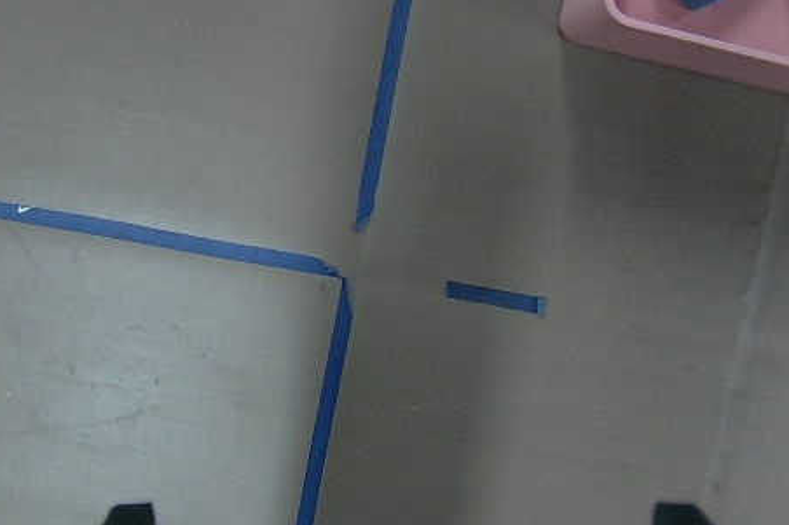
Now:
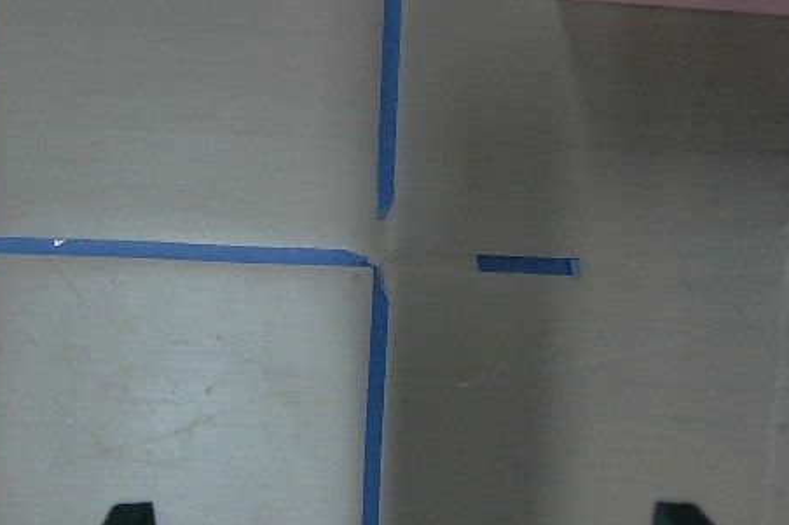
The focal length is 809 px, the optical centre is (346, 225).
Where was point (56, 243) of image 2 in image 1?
[20, 209]
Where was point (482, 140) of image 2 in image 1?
[468, 168]
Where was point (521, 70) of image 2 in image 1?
[515, 104]
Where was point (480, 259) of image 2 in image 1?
[450, 285]
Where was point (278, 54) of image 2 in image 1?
[277, 52]
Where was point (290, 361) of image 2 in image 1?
[245, 362]
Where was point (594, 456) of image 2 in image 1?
[532, 493]
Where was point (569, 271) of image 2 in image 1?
[535, 309]
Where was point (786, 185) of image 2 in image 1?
[752, 254]
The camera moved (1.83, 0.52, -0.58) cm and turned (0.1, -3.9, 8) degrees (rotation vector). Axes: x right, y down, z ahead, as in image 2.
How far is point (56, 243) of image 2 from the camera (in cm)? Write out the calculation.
Same point in image 1: (20, 209)
Lens distortion: small
Corrected for the turn = (20, 209) rotated by (-0.1, 3.9, -8) degrees = (83, 251)
Shift in x = 83 - 56 = 27 px
Pixels from centre = 83 - 346 = -263 px
Depth = (focal length × move right - pixels from centre × move ahead) / shift = (809 × 1.83 - (-263) × (-0.58)) / 27 = (1480.47 - 152.54) / 27 = 1327.93 / 27 = 49.2 cm
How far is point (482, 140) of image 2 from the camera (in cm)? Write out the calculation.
Same point in image 1: (468, 168)
Lens distortion: small
Corrected for the turn = (468, 168) rotated by (-0.1, 3.9, -8) degrees = (516, 148)
Shift in x = 516 - 482 = 34 px
Pixels from centre = 516 - 346 = 170 px
Depth = (focal length × move right - pixels from centre × move ahead) / shift = (809 × 1.83 - 170 × (-0.58)) / 34 = (1480.47 - (-98.6)) / 34 = 1579.07 / 34 = 46.4 cm
